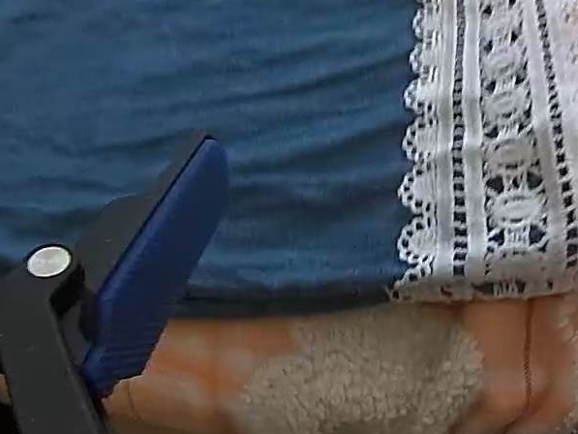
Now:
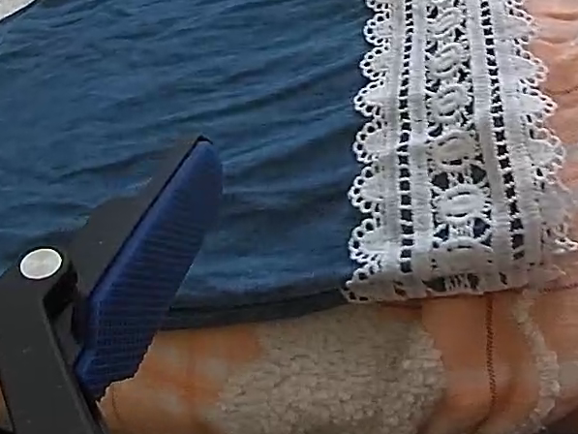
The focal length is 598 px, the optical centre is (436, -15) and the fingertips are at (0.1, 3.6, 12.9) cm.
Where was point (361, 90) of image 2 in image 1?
[410, 85]
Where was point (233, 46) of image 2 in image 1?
[270, 28]
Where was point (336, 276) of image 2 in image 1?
[383, 275]
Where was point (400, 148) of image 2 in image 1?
[454, 148]
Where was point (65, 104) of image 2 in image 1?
[86, 73]
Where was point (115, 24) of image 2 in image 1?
out of view
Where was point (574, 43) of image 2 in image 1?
out of view
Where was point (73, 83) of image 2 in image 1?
[95, 52]
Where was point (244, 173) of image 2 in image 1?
[281, 163]
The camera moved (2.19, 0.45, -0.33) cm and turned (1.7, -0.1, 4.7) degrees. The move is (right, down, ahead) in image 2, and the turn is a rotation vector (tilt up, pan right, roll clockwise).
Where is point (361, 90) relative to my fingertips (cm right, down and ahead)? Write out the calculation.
Same point in image 1: (410, 85)
Lens distortion: small
With the camera's turn undone = (410, 85) rotated by (-1.7, 0.1, -4.7) degrees = (420, 105)
Parallax in x = 420 - 361 = 59 px
Pixels from centre = 420 - 436 = -16 px
Depth = (focal length · move right - pixels from centre · move ahead) / parallax = (598 · 2.19 - (-16) · (-0.33)) / 59 = (1309.62 - 5.28) / 59 = 1304.34 / 59 = 22.1 cm
Right of the camera = (x - centre x) · depth / focal length = (361 - 436) · 22.1 / 598 = -2.8 cm
Down from the camera = (y - centre y) · depth / focal length = (90 - (-15)) · 22.1 / 598 = 3.9 cm
From the fingertips = (right, down, depth) - fingertips = (-2.8, 3.9, 22.1) - (0.1, 3.6, 12.9) = (-2.9, 0.3, 9.2) cm
Between the fingers? no
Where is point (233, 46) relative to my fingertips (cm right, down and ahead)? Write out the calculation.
Same point in image 1: (270, 28)
Lens distortion: too large to triangulate
Depth ≈ 25.7 cm
Right of the camera ≈ -9.1 cm
Down from the camera ≈ 2.8 cm
From the fingertips = (right, down, depth) - fingertips = (-9.1, 2.8, 25.7) - (0.1, 3.6, 12.9) = (-9.2, -0.8, 12.8) cm
Between the fingers? no
